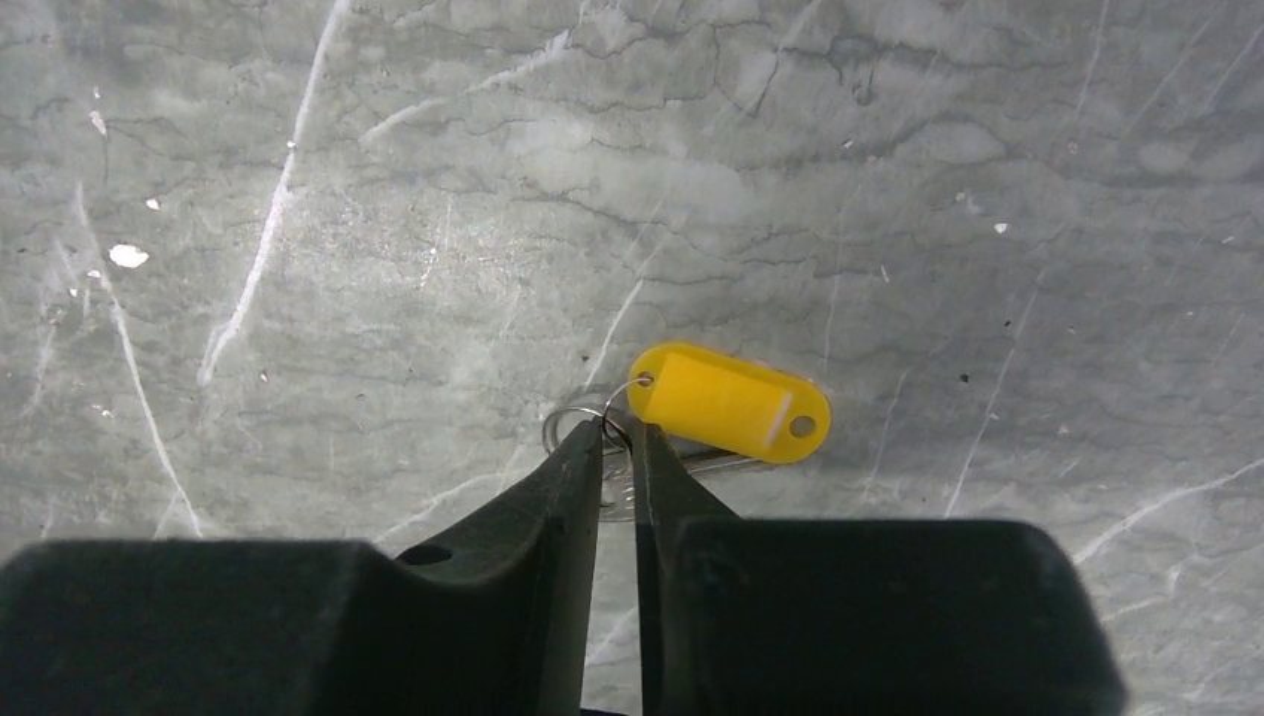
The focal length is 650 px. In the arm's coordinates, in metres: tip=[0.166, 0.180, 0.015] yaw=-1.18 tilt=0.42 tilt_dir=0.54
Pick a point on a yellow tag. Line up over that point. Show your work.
Yellow tag: pixel (722, 402)
Where the gripper would land: (622, 415)
Error right in the image: about 0.023 m
Error up in the image: about 0.008 m
Image right, in the arm's axes = (cos(yaw), sin(yaw)) = (cos(-1.18), sin(-1.18)) = (0.381, -0.925)
Image up, in the arm's axes = (-sin(yaw), cos(yaw)) = (0.925, 0.381)
Move = error right * image right + error up * image up = 0.023 * (0.381, -0.925) + 0.008 * (0.925, 0.381) = (0.016, -0.018) m
New position = tip + move = (0.166, 0.180) + (0.016, -0.018) = (0.182, 0.162) m
Length of the move = sqrt(0.016^2 + (-0.018)^2) = 0.024 m
Lined up before moving (within 0.02 m)? 0.024 >= 0.02, so no
